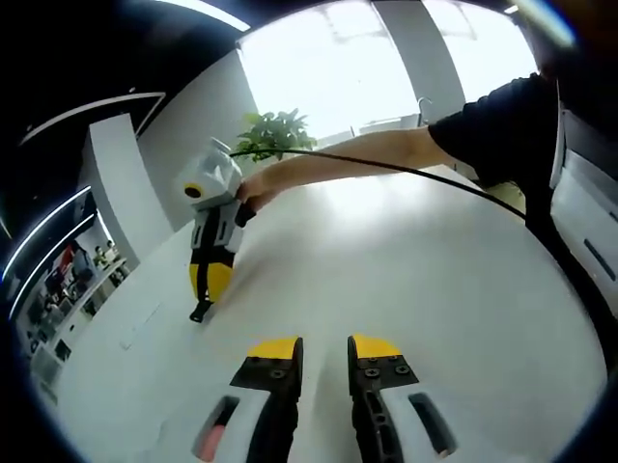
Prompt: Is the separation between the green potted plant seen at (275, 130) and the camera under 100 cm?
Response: yes

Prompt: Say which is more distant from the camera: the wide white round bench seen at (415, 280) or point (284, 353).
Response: wide white round bench seen at (415, 280)

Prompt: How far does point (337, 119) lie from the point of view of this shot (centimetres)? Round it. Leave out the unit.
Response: 194

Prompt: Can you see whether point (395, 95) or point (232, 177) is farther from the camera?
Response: point (395, 95)

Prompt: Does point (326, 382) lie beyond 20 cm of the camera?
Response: no

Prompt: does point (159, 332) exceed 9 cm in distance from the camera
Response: yes

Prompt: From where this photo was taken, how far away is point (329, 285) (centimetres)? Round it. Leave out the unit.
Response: 21

